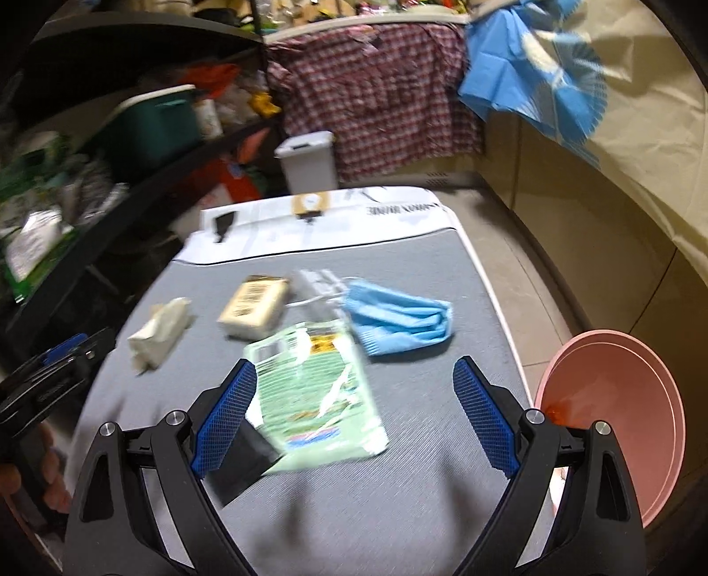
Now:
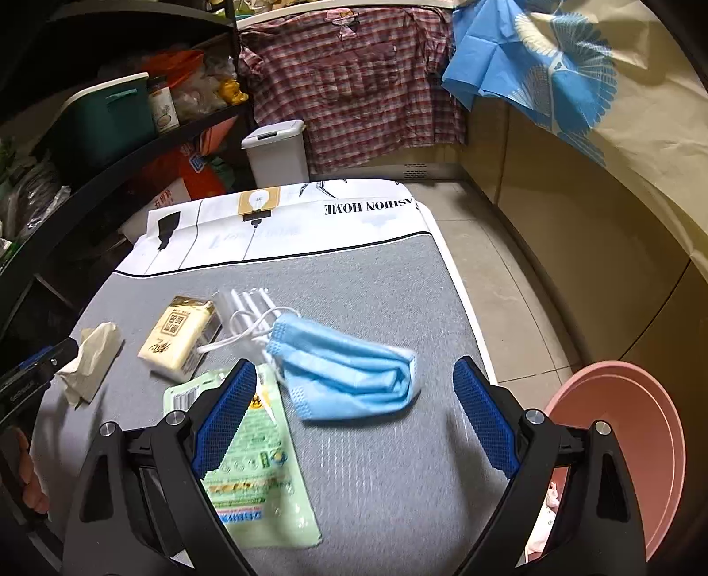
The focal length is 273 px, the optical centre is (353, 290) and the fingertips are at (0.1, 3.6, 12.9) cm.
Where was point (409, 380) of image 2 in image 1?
[447, 320]
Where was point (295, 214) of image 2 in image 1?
[344, 214]
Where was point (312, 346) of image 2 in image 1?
[378, 301]
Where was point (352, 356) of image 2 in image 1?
[407, 307]
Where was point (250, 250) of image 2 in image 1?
[306, 242]
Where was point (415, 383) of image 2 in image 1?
[451, 324]
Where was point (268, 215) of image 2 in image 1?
[320, 214]
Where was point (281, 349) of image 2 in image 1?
[353, 305]
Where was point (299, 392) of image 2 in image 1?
[369, 335]
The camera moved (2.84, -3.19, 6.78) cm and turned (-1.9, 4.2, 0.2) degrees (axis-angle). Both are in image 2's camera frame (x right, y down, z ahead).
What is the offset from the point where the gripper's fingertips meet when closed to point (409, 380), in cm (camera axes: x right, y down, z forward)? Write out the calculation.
Same point in image 1: (447, 320)
Lens distortion: small
Corrected for the turn = (447, 320) rotated by (1.9, -4.2, -0.2) degrees = (425, 310)
Parallax in y = 310 - 380 = -70 px
Pixels from centre = 310 - 290 = 20 px
Depth = (focal length * move down - pixels from centre * move ahead) / parallax = (273 * (-3.19) - 20 * 6.78) / (-70) = (-870.87 - 135.6) / (-70) = -1006.47 / (-70) = 14.4 cm
Right of the camera ≈ 3.1 cm
Down from the camera ≈ 5.0 cm
Offset = (right, down, depth) - fingertips = (3.1, 5.0, 14.4) - (0.1, 3.6, 12.9) = (3.0, 1.4, 1.5) cm
Between the fingers? maybe
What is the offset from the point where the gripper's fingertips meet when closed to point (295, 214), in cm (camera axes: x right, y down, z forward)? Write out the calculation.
Same point in image 1: (344, 214)
Lens distortion: too large to triangulate
Estimated depth ≈ 31.9 cm
Right of the camera ≈ -7.1 cm
Down from the camera ≈ -9.2 cm
Offset = (right, down, depth) - fingertips = (-7.1, -9.2, 31.9) - (0.1, 3.6, 12.9) = (-7.2, -12.8, 19.0) cm
Between the fingers? no
